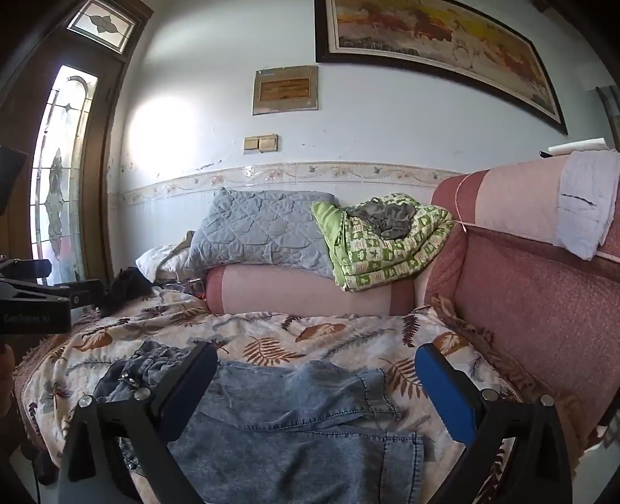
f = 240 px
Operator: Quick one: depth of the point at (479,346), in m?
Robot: About 0.527 meters
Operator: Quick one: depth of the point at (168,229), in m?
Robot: About 1.120 meters
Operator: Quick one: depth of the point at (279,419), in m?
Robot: About 0.346 meters
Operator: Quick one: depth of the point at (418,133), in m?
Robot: About 0.941 meters
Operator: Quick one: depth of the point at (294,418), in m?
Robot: About 0.348 meters
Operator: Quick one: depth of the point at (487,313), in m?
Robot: About 0.581 meters
